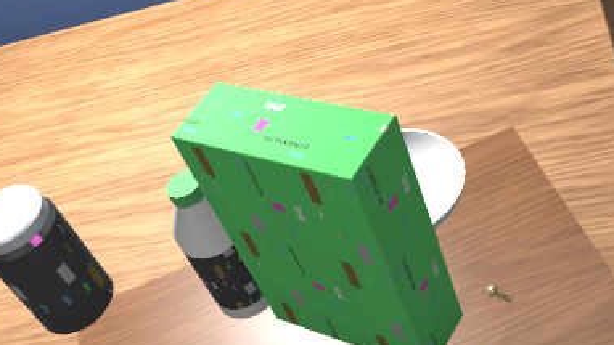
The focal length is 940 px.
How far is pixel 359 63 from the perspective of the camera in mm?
1057

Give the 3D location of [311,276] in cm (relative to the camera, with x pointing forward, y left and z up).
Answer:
(73.2, -0.3, -8.2)

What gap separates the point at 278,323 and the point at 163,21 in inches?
21.87

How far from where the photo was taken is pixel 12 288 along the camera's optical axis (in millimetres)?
856

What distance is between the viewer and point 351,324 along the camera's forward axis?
29.94 inches

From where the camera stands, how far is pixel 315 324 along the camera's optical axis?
800mm

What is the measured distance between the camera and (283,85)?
107.2 centimetres

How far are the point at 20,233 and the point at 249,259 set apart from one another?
20.6 cm

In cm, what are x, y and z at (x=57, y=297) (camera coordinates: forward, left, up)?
(86.1, 23.1, -11.6)

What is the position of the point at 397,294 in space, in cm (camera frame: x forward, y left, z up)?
(67.6, -6.6, -8.9)

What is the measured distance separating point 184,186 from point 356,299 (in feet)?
0.56

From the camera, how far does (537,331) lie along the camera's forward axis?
2.442 ft

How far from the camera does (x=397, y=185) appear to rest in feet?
2.11

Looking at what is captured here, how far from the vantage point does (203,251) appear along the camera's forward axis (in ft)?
2.57

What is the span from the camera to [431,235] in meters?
0.70
